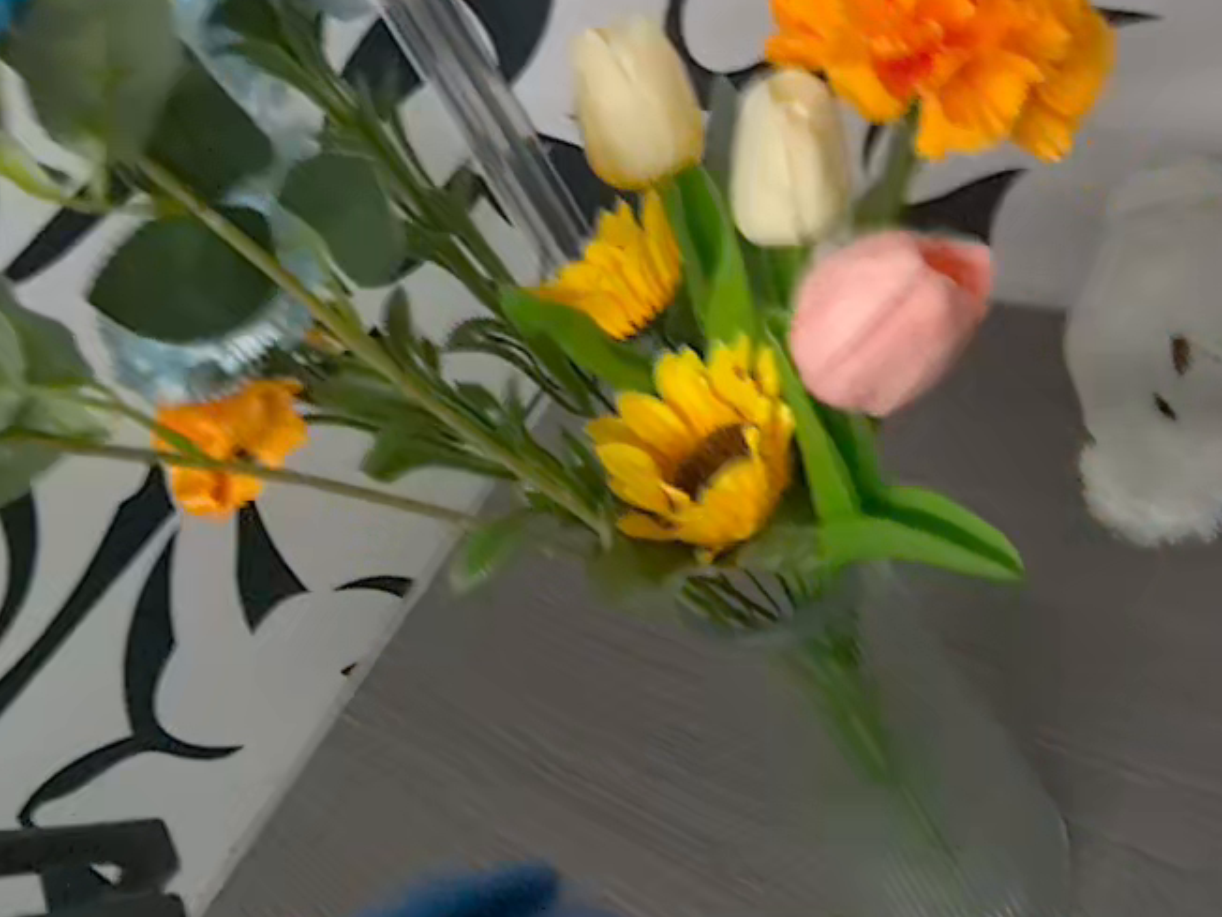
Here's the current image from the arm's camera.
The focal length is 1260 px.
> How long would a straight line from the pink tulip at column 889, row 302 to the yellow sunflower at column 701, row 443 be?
About 108mm.
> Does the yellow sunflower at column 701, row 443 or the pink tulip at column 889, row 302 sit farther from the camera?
The yellow sunflower.
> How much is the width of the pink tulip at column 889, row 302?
About 39mm.
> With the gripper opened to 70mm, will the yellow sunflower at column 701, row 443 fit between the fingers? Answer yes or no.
Yes.
